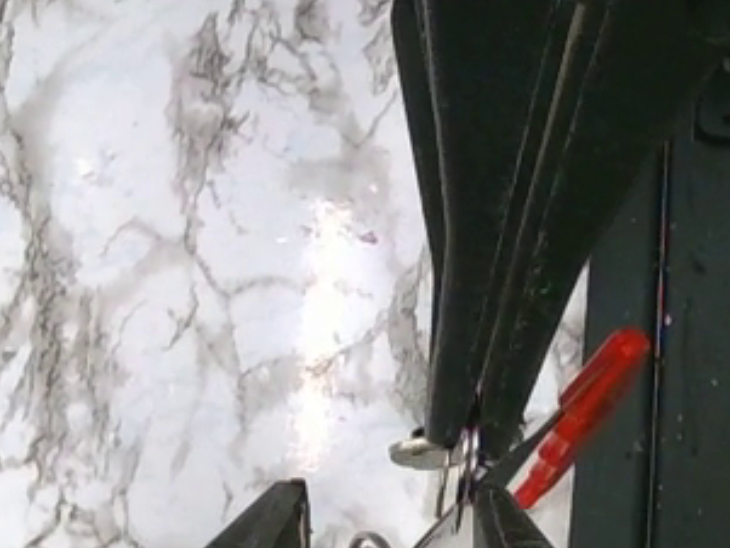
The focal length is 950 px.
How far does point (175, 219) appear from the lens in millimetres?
487

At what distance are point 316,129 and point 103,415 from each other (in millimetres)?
178

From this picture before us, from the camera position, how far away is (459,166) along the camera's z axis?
12.1 cm

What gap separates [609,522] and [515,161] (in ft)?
1.115

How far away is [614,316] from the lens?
1.497 feet

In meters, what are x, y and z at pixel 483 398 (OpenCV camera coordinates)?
(0.018, 0.019, 0.143)

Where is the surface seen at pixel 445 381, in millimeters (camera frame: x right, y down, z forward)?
(12, 16, 141)

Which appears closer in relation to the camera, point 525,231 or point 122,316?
point 525,231

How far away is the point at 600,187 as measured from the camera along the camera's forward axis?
120mm

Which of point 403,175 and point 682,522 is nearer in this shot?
point 682,522

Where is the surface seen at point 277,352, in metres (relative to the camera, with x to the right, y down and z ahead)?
(-0.041, 0.038, 0.458)

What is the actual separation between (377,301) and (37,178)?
0.186m

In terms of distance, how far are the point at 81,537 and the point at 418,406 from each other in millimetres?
166

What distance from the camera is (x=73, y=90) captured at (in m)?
0.517

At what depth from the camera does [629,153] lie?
0.117 m

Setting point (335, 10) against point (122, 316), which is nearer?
point (122, 316)

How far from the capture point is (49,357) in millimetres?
466

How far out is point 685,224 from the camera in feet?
1.542

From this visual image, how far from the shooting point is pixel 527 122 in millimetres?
117

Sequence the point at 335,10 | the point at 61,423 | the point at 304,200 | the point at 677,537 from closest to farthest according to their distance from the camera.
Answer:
the point at 677,537
the point at 61,423
the point at 304,200
the point at 335,10

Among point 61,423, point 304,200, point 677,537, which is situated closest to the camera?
point 677,537

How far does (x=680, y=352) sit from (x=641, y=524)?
0.281ft

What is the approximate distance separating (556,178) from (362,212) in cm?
36.4
